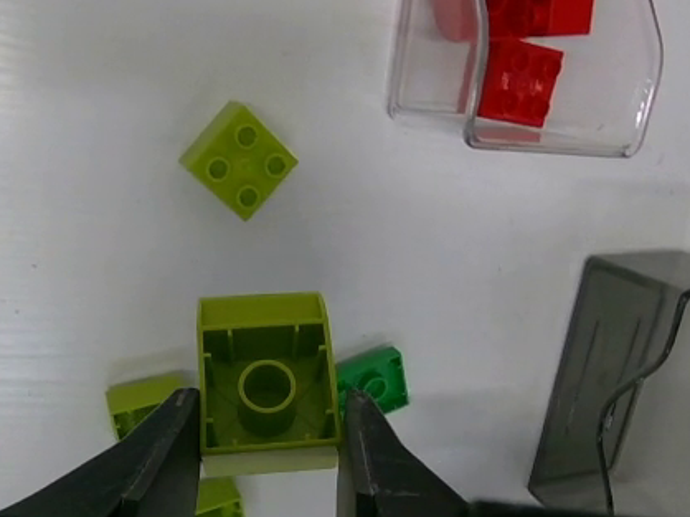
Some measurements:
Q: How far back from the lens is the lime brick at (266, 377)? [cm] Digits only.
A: 15.7
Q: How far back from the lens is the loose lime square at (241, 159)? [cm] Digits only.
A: 24.3
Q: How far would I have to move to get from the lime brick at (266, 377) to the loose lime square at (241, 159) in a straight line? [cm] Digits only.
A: 11.5
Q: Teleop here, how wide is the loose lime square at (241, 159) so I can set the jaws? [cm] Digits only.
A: 3.4
